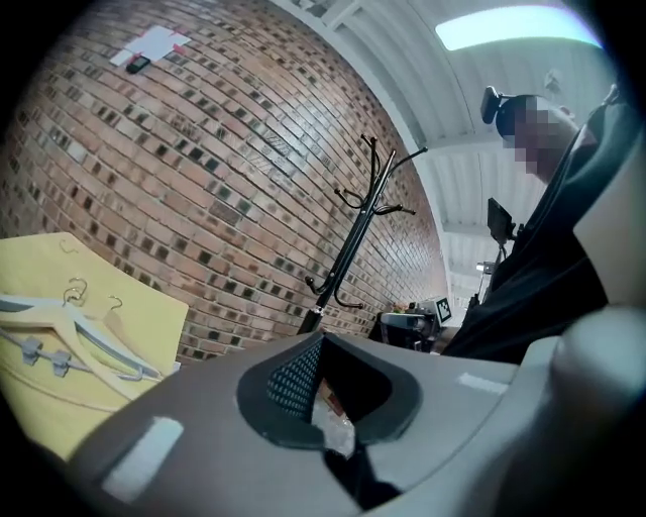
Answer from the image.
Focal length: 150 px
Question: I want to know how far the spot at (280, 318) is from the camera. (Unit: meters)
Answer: 0.71

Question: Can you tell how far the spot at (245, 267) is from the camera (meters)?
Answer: 0.58

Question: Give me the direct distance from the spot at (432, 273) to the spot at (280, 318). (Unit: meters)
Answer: 2.38

